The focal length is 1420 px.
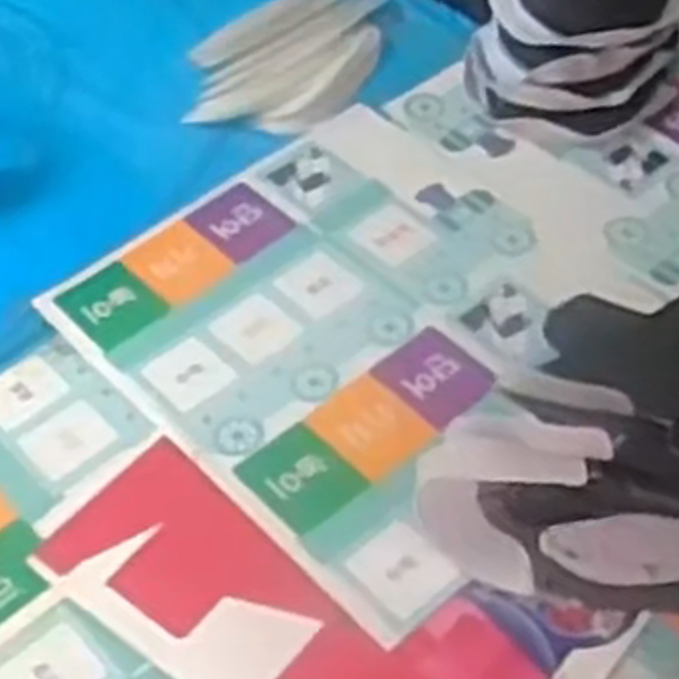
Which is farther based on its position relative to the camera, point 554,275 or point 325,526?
point 554,275

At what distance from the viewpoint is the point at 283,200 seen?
1319 millimetres

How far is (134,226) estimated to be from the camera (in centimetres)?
131.4

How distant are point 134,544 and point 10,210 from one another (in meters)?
0.418

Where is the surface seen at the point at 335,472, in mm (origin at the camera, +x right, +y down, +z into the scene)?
(-3, 104, 1114)

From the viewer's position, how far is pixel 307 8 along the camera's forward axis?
1.526 meters

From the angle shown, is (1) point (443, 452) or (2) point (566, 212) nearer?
(1) point (443, 452)

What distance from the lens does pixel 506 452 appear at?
37.46 inches

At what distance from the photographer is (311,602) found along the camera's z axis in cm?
103.8

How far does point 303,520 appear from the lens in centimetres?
108.5

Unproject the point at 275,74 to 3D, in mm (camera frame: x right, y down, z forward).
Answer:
(-66, -273, 1450)

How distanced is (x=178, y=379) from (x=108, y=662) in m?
0.260

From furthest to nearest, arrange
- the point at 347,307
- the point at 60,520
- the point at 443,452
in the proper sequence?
the point at 347,307
the point at 60,520
the point at 443,452

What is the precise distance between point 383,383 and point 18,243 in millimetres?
383

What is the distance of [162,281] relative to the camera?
127.0cm

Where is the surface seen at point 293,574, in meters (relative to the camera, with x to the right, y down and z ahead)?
(-0.034, 0.172, 1.055)

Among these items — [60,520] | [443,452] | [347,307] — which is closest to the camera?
[443,452]

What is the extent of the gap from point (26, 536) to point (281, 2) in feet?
2.325

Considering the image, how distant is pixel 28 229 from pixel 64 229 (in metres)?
0.035

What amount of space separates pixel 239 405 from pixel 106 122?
1.333 ft

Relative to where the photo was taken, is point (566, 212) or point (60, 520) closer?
point (60, 520)

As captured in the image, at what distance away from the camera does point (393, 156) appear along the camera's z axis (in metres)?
1.360

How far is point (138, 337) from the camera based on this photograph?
4.040ft
